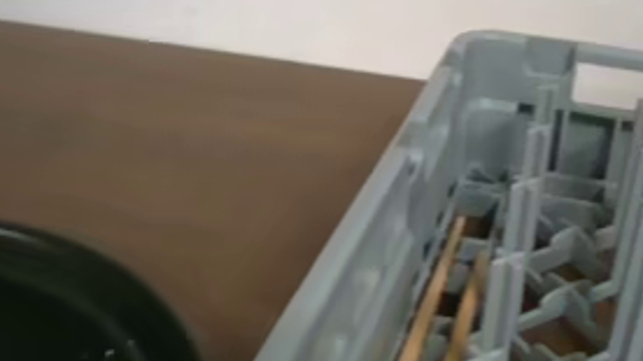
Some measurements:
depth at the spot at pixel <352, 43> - 64.3 centimeters.
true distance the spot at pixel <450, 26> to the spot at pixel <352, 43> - 8.6 centimeters.
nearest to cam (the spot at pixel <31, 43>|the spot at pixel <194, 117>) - The spot at pixel <194, 117>.
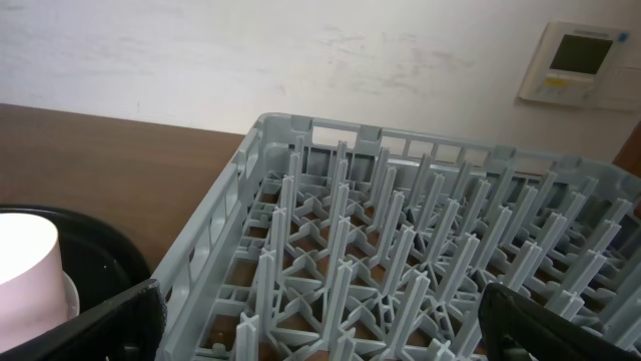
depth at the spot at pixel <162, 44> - 55.7 centimeters.
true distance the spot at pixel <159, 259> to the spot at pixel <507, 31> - 61.1 centimeters.
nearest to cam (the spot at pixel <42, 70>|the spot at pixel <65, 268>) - The spot at pixel <65, 268>.
